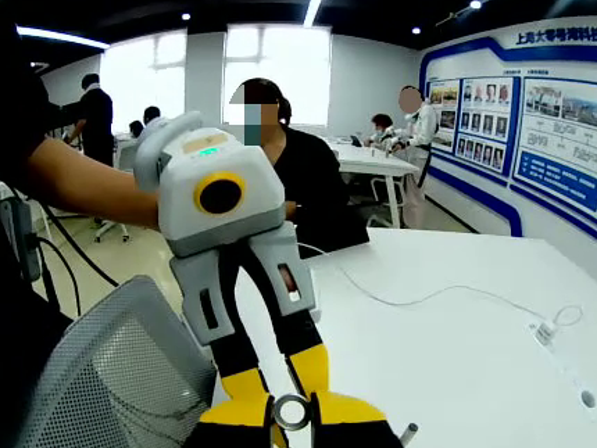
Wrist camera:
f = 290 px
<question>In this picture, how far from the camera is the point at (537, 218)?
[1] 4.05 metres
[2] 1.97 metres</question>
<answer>[2] 1.97 metres</answer>
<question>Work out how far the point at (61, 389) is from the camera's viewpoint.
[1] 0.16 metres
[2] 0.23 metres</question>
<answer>[1] 0.16 metres</answer>
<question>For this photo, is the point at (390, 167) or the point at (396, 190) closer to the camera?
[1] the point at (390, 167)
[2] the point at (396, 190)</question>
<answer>[1] the point at (390, 167)</answer>
